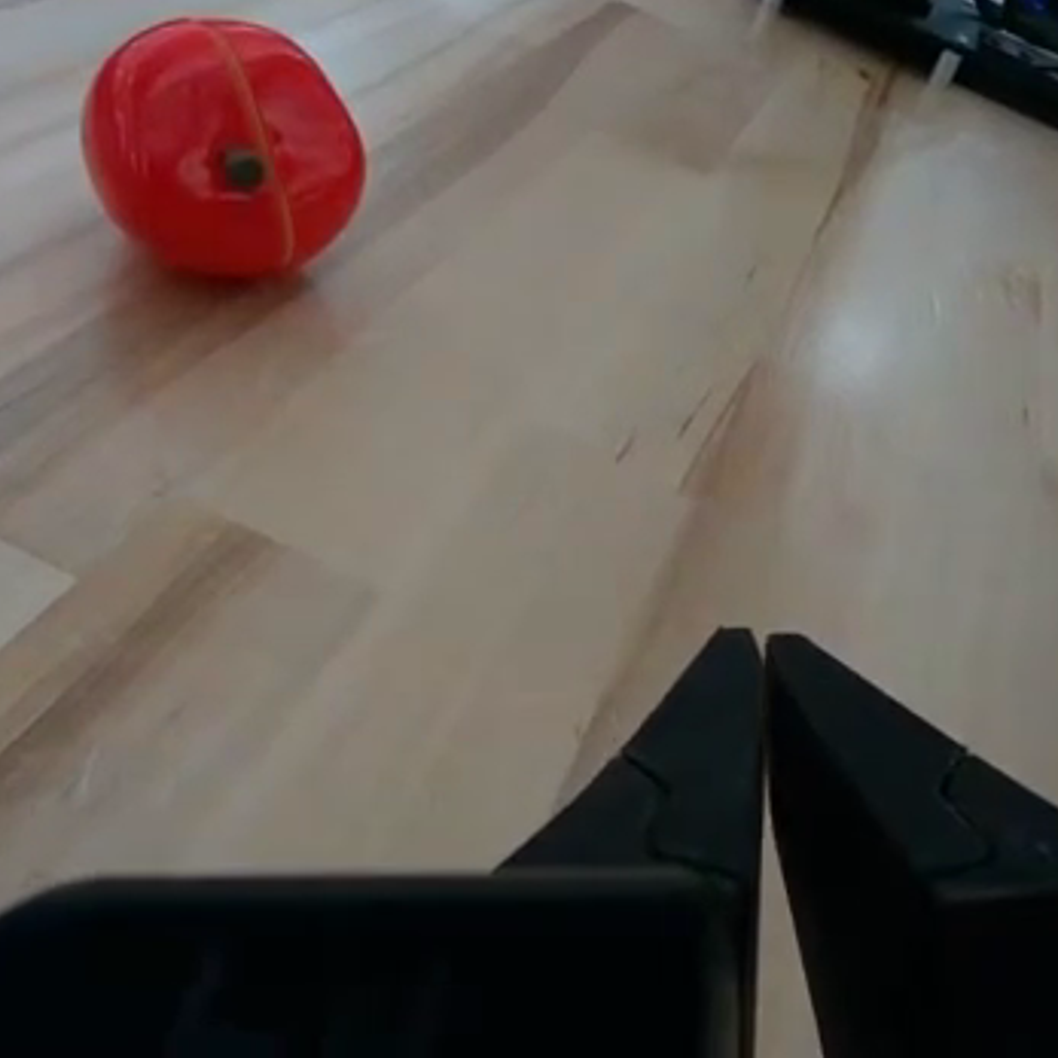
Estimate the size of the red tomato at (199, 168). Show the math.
Actual size ≈ 5.8 cm
Edges: (131, 237), (310, 58)
Size in the image = √((310 − 131)² + (237 − 58)²) = 253 px
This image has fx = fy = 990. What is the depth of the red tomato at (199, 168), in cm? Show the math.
Depth = focal length × actual size / size in the image = 990 × 5.8 / 253 = 22.7 cm
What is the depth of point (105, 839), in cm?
14.5
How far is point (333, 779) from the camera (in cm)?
16.3
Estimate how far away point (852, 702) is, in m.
0.086
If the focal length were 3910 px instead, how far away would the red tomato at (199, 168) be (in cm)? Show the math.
Depth = focal length × actual size / size in the image = 3910 × 5.8 / 253 = 89.6 cm
